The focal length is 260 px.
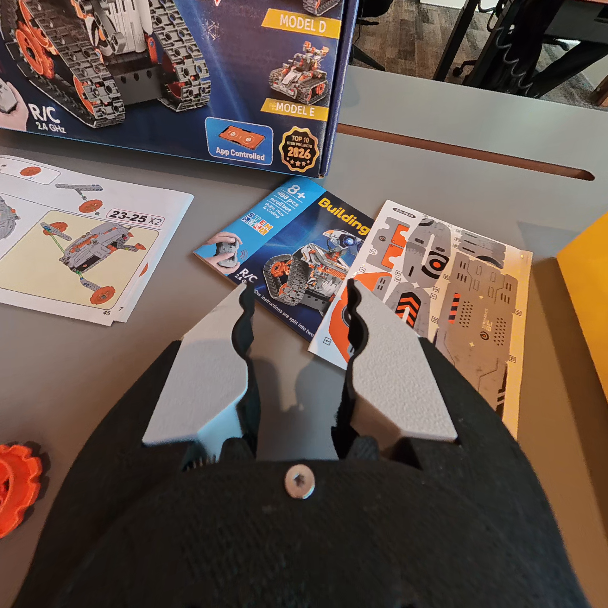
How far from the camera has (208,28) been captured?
16.3 cm

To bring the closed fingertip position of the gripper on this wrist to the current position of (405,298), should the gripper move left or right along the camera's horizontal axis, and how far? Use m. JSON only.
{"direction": "right", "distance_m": 0.076}

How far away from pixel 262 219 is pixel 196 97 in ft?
0.31

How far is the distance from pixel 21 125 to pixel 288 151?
22.3 cm

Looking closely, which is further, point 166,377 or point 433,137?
point 433,137

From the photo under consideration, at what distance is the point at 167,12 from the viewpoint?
16.0cm

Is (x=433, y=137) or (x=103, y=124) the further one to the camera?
(x=433, y=137)

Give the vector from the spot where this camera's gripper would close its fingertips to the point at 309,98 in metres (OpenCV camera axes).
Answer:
(0.006, -0.132, 0.027)

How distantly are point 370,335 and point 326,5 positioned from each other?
200 millimetres

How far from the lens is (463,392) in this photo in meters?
0.07

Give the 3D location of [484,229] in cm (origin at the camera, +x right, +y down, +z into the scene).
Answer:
(16.3, -6.7, 23.0)

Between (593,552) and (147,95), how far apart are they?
1.262ft

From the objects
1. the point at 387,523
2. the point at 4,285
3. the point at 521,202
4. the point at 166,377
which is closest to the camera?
the point at 387,523

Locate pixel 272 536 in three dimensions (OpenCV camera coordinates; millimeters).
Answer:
(-5, 39, 43)

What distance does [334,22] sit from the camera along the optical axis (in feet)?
0.51

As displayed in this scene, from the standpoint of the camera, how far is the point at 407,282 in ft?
0.64

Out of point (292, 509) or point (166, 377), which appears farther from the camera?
point (166, 377)

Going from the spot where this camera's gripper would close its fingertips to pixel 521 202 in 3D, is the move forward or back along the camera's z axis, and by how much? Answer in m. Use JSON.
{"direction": "forward", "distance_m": 0.098}

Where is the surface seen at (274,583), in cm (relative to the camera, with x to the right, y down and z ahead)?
(-0.4, 4.2, 3.9)

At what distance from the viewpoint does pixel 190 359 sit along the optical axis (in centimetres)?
8.3

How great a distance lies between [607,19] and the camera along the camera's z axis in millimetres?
954

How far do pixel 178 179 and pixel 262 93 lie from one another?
0.350 ft

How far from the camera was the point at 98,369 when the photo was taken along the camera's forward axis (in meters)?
0.15

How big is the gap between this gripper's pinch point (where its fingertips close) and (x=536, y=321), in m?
0.18

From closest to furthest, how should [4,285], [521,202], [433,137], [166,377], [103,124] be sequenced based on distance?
[166,377]
[4,285]
[103,124]
[521,202]
[433,137]

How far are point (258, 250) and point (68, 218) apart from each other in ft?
0.50

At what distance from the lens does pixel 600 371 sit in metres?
0.17
